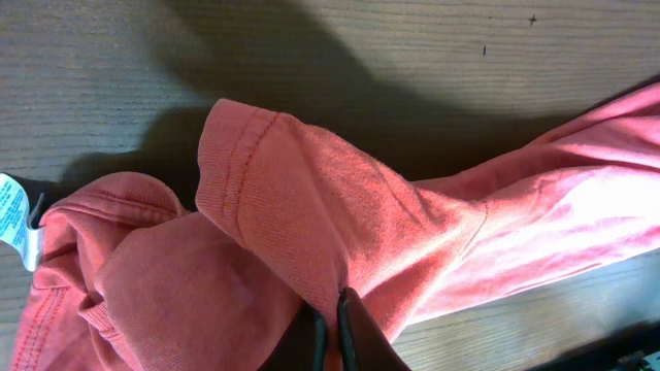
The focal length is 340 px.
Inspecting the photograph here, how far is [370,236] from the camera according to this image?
163 mm

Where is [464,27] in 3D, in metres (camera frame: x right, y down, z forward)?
(0.078, -0.094, 0.197)

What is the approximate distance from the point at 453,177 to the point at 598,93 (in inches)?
5.49

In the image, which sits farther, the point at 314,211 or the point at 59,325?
the point at 59,325

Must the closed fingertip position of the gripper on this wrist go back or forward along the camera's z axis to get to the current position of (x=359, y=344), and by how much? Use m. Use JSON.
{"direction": "back", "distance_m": 0.033}

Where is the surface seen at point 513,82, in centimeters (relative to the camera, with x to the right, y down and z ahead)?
(12.1, -7.0, 22.4)

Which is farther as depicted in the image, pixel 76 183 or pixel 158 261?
pixel 76 183

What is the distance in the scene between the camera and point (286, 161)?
0.407 feet

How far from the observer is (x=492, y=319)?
32.5 cm

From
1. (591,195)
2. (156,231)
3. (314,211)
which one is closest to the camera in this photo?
(314,211)

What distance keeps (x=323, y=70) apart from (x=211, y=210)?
0.340 feet

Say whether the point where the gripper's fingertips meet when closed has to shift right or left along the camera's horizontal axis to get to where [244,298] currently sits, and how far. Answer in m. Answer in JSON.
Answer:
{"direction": "left", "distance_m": 0.034}

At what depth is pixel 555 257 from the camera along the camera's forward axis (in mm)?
297

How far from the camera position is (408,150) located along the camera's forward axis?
0.22 meters

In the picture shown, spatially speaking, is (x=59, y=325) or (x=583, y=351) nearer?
(x=59, y=325)

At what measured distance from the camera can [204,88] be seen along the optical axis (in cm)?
16.5

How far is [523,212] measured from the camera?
0.24 meters

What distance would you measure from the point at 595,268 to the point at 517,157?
7.10 inches

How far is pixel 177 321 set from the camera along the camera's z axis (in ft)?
0.42

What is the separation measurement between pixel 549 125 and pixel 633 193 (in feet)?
0.34

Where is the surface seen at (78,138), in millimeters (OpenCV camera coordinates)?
(-120, -22, 156)

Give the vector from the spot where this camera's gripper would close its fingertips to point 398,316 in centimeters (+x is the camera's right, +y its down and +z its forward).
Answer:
(4.2, 4.8, 11.3)

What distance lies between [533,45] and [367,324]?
0.23 metres

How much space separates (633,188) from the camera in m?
0.27

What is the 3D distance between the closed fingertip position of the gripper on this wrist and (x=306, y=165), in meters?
0.06

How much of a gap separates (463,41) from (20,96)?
226 mm

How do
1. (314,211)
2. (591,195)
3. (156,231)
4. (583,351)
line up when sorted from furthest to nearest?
(583,351) → (591,195) → (156,231) → (314,211)
